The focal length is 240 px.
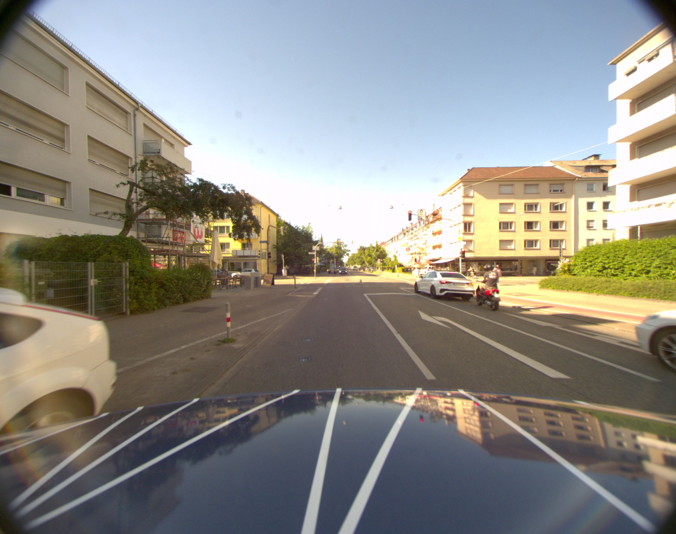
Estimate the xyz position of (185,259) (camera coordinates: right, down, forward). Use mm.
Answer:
(-13052, -852, 20128)

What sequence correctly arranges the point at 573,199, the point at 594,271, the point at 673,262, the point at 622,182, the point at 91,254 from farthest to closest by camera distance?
the point at 573,199, the point at 622,182, the point at 594,271, the point at 673,262, the point at 91,254

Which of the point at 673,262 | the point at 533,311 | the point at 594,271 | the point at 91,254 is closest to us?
the point at 91,254

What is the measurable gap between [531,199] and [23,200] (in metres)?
50.8

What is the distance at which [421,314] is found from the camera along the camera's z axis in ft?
25.5

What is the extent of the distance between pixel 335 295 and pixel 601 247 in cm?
1563

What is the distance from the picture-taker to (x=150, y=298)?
757cm

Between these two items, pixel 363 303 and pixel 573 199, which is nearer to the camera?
pixel 363 303

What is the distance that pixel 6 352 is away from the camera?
1557mm

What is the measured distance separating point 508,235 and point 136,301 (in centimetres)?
4277

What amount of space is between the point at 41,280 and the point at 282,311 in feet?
19.6

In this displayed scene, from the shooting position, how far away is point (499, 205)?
35.4 metres

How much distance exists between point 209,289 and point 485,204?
126 ft

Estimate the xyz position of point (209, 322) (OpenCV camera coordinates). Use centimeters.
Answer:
(-384, 156, 704)

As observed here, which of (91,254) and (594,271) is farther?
(594,271)

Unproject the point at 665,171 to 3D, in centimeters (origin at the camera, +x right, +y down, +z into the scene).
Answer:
(1826, -546, 1329)

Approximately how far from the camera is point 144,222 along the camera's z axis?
1497cm

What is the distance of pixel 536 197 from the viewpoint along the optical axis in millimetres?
35324

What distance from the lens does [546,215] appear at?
1391 inches

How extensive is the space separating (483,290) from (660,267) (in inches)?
373

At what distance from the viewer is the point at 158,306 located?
327 inches

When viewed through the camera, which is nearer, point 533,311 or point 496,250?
point 533,311

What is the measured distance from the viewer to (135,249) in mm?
7689
